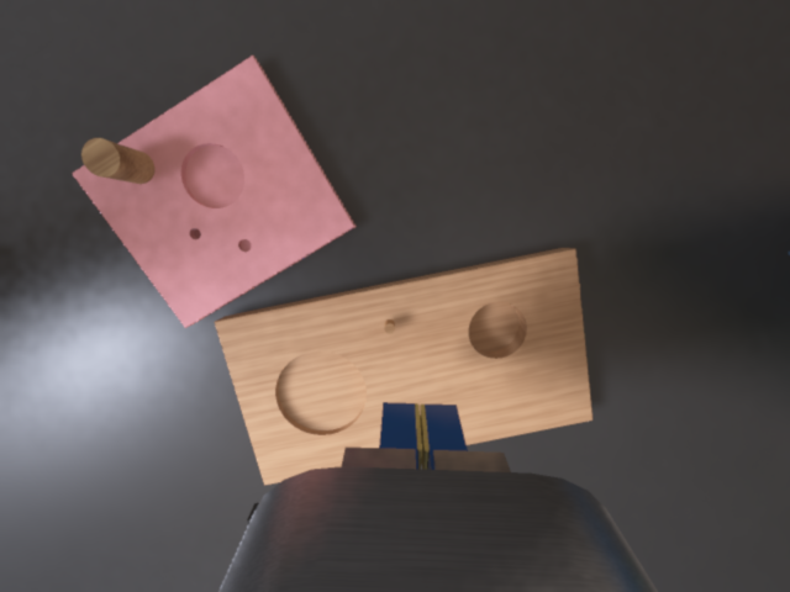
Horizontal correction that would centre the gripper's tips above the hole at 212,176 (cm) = 14.0
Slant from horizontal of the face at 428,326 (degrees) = 0
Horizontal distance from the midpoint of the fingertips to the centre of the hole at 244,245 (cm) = 10.9
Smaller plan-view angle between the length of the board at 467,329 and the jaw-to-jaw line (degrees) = 13
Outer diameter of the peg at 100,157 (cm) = 1.5
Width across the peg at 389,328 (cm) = 0.5
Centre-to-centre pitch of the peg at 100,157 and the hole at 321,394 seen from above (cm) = 14.3
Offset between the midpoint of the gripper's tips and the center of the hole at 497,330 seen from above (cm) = 5.1
